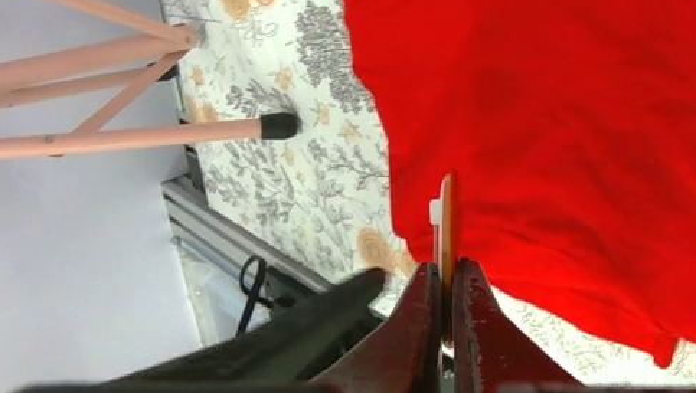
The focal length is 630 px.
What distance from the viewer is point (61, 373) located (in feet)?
2.435

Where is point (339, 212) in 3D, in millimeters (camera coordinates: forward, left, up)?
(473, 5, -12)

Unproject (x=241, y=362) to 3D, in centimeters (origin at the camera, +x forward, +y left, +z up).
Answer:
(15.3, 2.4, -3.9)

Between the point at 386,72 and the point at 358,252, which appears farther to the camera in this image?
the point at 358,252

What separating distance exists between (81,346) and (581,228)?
24.82 inches

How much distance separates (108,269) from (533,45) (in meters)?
0.599

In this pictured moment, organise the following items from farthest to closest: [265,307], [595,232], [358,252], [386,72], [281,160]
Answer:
[265,307]
[281,160]
[358,252]
[386,72]
[595,232]

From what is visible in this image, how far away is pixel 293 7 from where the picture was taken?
16.67 inches

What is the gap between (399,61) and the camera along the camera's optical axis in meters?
0.329

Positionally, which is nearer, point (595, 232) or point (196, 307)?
point (595, 232)

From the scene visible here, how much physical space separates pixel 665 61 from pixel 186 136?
320mm

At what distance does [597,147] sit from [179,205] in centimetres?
54.6

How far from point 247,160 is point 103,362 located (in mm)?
362

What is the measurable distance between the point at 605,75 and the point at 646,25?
2.8 cm

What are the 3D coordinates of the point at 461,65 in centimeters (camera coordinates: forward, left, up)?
(30.4, -5.7, 6.5)

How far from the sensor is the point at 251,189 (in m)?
0.573

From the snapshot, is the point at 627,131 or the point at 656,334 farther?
the point at 656,334

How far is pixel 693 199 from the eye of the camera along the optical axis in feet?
0.784

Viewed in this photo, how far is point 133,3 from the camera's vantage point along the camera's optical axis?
2.032ft

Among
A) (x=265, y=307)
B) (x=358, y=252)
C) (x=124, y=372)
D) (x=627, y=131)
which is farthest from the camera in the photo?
(x=124, y=372)

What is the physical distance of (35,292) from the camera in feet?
2.279

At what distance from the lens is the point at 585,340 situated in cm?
32.4

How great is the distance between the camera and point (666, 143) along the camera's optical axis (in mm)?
241
